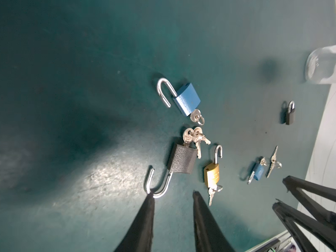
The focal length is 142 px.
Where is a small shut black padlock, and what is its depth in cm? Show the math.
Pixel: (290, 113)
Edge pixels: (289, 124), (291, 101)
Span in pixels = sqrt((291 - 289)^2 + (124 - 101)^2) = 23 px
Actual span ≈ 5.2 cm
Distance = focal length * actual span / span in pixels = 142 * 5.2 / 23 = 32.1 cm
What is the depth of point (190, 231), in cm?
20.1
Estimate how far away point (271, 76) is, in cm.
26.8
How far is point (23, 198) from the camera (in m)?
0.10
